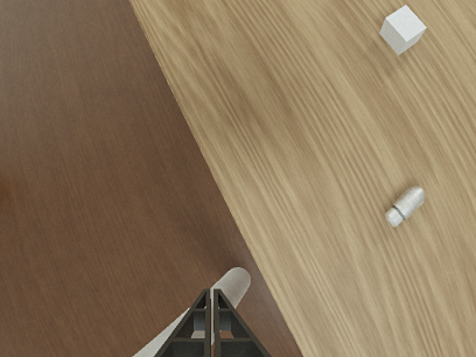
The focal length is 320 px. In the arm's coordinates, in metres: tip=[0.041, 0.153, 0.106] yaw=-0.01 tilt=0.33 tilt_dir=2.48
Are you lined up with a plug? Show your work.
Plug: at (405, 205)
Where the gripper would land: (263, 240)
Gap right in the image: about 0.143 m
Gap up in the image: about 0.031 m
Image right, in the arm's axes = (cos(yaw), sin(yaw)) = (cos(-0.01), sin(-0.01)) = (1.000, -0.010)
Image up, in the arm's axes = (-sin(yaw), cos(yaw)) = (0.010, 1.000)
Move = gap right * image right + gap up * image up = 0.143 * (1.000, -0.010) + 0.031 * (0.010, 1.000) = (0.143, 0.030) m
Target = tip + move = (0.041, 0.153) + (0.143, 0.030) = (0.184, 0.183) m
Length of the move = sqrt(0.143^2 + 0.030^2) = 0.146 m
Lined up (within 0.02 m)? 0.146 >= 0.02, so no
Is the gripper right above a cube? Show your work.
Cube: at (401, 29)
Where the gripper would land: (263, 240)
Gap right in the image: about 0.158 m
Gap up in the image: about 0.211 m
Image right, in the arm's axes = (cos(yaw), sin(yaw)) = (cos(-0.01), sin(-0.01)) = (1.000, -0.010)
Image up, in the arm's axes = (-sin(yaw), cos(yaw)) = (0.010, 1.000)
Move = gap right * image right + gap up * image up = 0.158 * (1.000, -0.010) + 0.211 * (0.010, 1.000) = (0.160, 0.209) m
Target = tip + move = (0.041, 0.153) + (0.160, 0.209) = (0.201, 0.362) m
Length of the move = sqrt(0.160^2 + 0.209^2) = 0.263 m
Lined up (within 0.02 m)? 0.263 >= 0.02, so no
